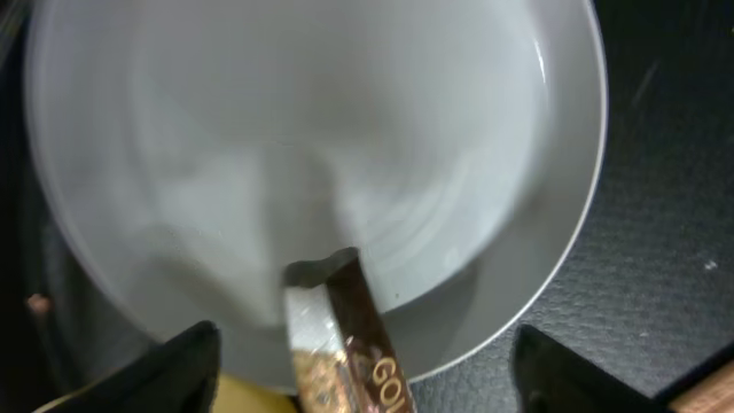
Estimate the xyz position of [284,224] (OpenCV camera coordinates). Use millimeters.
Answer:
(-31, 8, 147)

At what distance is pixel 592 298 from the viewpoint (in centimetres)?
14.4

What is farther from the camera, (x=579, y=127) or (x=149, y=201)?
(x=149, y=201)

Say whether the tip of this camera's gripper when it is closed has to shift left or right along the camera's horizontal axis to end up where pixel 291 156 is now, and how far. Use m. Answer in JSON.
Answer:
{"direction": "left", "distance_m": 0.027}

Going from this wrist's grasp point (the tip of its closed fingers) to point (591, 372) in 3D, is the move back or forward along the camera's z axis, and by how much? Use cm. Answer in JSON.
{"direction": "back", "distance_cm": 2.8}

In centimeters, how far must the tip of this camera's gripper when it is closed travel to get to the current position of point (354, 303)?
1.7

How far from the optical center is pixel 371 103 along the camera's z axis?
13.5 cm

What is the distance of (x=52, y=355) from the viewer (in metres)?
0.175

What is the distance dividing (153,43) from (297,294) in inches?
4.20

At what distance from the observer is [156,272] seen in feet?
0.485

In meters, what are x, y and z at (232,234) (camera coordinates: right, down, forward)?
(-0.053, 0.012, 0.151)

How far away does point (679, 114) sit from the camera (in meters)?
0.128

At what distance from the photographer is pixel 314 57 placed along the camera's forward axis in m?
0.134

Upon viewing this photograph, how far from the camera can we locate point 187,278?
5.98 inches

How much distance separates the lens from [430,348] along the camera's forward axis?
0.139 meters

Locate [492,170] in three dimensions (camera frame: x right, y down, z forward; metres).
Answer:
(0.047, -0.013, 0.135)

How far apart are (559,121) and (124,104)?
15.6 centimetres

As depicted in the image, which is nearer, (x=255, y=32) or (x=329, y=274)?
(x=329, y=274)

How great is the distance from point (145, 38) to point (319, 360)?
12.8 cm

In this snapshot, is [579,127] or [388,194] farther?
[388,194]

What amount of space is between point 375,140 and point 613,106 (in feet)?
0.278

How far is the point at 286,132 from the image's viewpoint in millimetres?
140

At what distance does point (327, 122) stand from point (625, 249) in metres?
0.122

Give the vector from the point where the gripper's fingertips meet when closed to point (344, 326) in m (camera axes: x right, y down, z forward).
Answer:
(-0.005, 0.000, 0.012)

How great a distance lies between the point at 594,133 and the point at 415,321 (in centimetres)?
9.1
